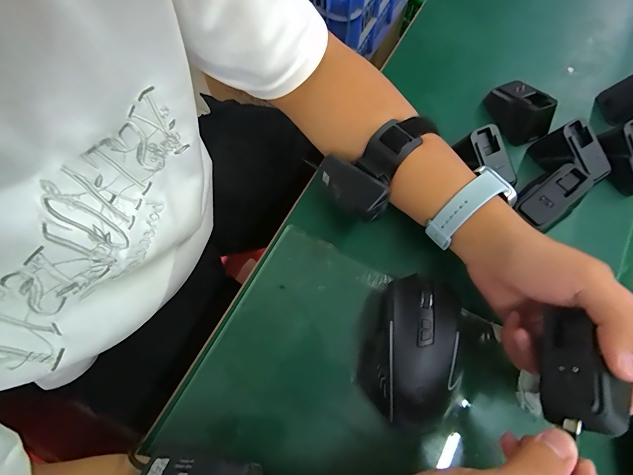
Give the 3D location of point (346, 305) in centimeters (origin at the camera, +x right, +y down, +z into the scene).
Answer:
(2.7, 6.2, 31.5)

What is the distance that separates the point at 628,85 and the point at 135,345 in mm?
612

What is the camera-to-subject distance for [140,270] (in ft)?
1.19

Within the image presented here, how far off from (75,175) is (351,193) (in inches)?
8.54

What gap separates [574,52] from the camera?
1.346ft

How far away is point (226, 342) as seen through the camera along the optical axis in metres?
0.31

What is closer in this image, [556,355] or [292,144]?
[556,355]

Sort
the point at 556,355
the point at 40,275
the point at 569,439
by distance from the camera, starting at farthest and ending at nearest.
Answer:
the point at 40,275
the point at 556,355
the point at 569,439

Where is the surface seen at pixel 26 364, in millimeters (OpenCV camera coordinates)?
(-193, 84, 232)

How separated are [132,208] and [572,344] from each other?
34.8cm

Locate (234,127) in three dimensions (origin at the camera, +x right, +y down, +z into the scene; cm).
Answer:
(-16.0, -21.5, 67.9)

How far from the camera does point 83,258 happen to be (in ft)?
0.86

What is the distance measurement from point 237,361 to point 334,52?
296 mm

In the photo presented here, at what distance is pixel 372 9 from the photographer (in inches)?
28.81

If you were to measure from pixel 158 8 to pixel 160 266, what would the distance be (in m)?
0.25

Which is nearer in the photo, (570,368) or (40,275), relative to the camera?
(570,368)

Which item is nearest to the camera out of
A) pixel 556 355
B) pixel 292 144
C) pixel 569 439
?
pixel 569 439

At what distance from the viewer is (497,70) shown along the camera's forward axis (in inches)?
15.91

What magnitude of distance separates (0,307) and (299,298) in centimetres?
21.1

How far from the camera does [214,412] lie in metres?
0.29

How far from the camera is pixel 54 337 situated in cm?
25.8

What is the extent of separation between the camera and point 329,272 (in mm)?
324

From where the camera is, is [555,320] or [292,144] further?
[292,144]
